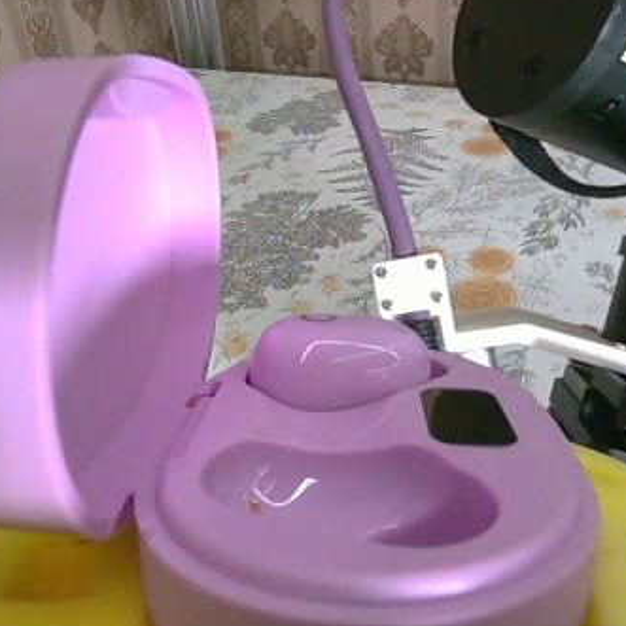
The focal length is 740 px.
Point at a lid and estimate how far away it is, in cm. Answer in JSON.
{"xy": [76, 252], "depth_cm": 7.2}
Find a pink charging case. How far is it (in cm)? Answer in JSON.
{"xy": [354, 500], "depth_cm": 6.5}
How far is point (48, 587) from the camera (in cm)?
6.5
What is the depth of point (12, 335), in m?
0.045
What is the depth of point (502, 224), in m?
0.498
